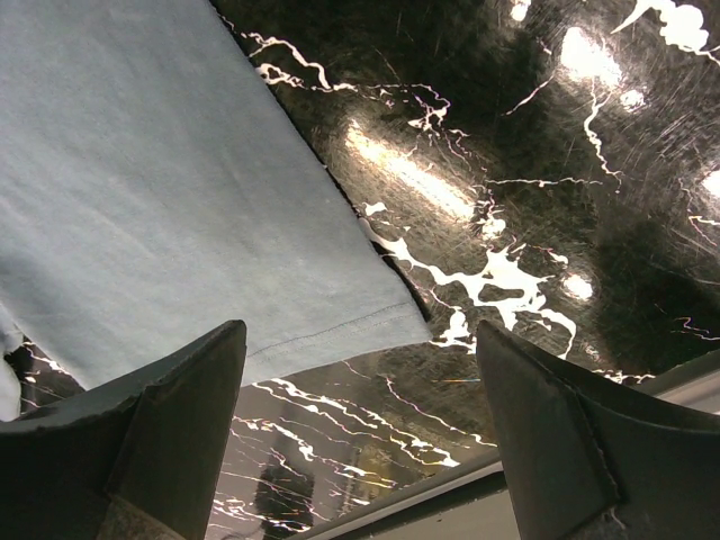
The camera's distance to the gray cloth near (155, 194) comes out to 16.9 cm.
